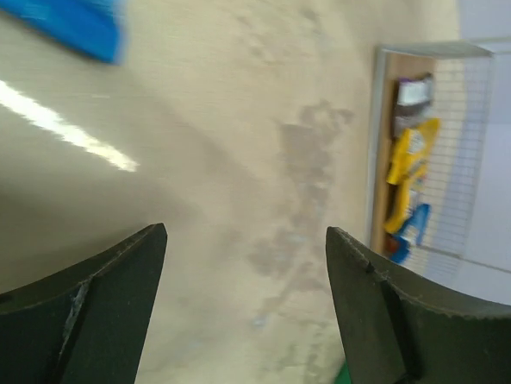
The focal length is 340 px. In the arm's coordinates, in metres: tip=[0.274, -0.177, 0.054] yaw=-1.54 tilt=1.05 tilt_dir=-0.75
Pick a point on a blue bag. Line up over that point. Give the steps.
Blue bag: pixel (72, 4)
Going straight down, the gripper lands at: (182, 216)
Gap right in the image ≈ -0.052 m
Gap up in the image ≈ 0.088 m
Image right, in the arm's axes = (cos(yaw), sin(yaw)) = (cos(-1.54), sin(-1.54)) = (0.031, -1.000)
Image up, in the arm's axes = (-sin(yaw), cos(yaw)) = (1.000, 0.031)
Move = gap right * image right + gap up * image up = -0.052 * (0.031, -1.000) + 0.088 * (1.000, 0.031) = (0.086, 0.055) m
New position = tip + move = (0.274, -0.177) + (0.086, 0.055) = (0.360, -0.122) m
Distance to move = sqrt(0.086^2 + 0.055^2) = 0.102 m
Lined up before moving (within 0.02 m)? 0.102 >= 0.02, so no
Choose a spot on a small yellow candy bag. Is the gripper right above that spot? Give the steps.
Small yellow candy bag: pixel (414, 146)
Going straight down, the gripper lands at: (182, 216)
Gap right in the image ≈ 0.282 m
Gap up in the image ≈ 0.022 m
Image right, in the arm's axes = (cos(yaw), sin(yaw)) = (cos(-1.54), sin(-1.54)) = (0.031, -1.000)
Image up, in the arm's axes = (-sin(yaw), cos(yaw)) = (1.000, 0.031)
Move = gap right * image right + gap up * image up = 0.282 * (0.031, -1.000) + 0.022 * (1.000, 0.031) = (0.031, -0.281) m
New position = tip + move = (0.274, -0.177) + (0.031, -0.281) = (0.305, -0.458) m
Distance to move = sqrt(0.031^2 + (-0.281)^2) = 0.283 m
Lined up (within 0.02 m)? 0.283 >= 0.02, so no
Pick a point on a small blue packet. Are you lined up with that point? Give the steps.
Small blue packet: pixel (409, 236)
Going straight down, the gripper lands at: (182, 216)
Gap right in the image ≈ 0.291 m
Gap up in the image ≈ -0.083 m
Image right, in the arm's axes = (cos(yaw), sin(yaw)) = (cos(-1.54), sin(-1.54)) = (0.031, -1.000)
Image up, in the arm's axes = (-sin(yaw), cos(yaw)) = (1.000, 0.031)
Move = gap right * image right + gap up * image up = 0.291 * (0.031, -1.000) + (-0.083) * (1.000, 0.031) = (-0.074, -0.294) m
New position = tip + move = (0.274, -0.177) + (-0.074, -0.294) = (0.200, -0.471) m
Distance to move = sqrt((-0.074)^2 + (-0.294)^2) = 0.303 m
Lined up (within 0.02 m)? 0.303 >= 0.02, so no
